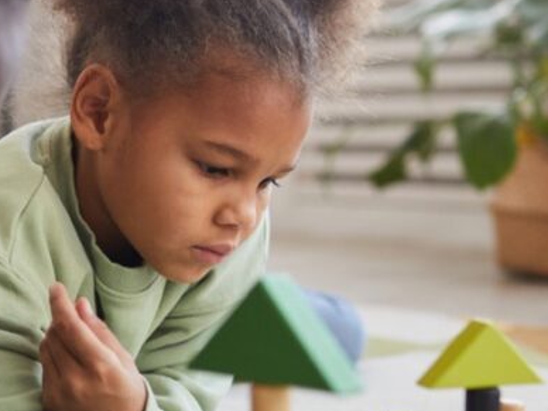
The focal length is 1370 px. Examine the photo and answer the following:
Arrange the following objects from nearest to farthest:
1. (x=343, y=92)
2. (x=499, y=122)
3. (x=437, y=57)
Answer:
1. (x=343, y=92)
2. (x=499, y=122)
3. (x=437, y=57)

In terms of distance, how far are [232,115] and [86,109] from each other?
144mm

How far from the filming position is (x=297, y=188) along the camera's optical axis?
4.01m

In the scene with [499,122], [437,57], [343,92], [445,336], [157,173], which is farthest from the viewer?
[437,57]

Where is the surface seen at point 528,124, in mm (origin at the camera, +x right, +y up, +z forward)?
(520, 164, 2903)

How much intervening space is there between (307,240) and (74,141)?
250cm

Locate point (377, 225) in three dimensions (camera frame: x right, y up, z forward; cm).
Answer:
(28, -5, 377)

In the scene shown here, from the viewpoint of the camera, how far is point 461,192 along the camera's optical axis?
3574mm

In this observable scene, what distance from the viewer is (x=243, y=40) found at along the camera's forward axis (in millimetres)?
1127

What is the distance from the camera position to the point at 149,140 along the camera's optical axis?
3.73 feet

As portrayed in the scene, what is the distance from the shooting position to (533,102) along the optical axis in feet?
9.65

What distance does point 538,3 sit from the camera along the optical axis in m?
2.73

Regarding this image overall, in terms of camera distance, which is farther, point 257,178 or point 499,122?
point 499,122

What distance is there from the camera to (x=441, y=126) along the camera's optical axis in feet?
10.3

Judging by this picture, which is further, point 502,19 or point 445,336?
point 502,19

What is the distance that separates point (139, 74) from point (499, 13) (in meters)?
1.91

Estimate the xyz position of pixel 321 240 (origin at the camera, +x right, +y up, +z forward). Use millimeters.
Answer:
(125, -95, 3713)

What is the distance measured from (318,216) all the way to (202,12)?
111 inches

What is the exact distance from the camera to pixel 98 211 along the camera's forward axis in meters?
1.20

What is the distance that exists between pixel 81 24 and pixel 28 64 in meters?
0.19

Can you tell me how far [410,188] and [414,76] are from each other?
294 mm

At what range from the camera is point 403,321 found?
89.1 inches

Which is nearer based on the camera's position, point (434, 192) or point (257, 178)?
point (257, 178)
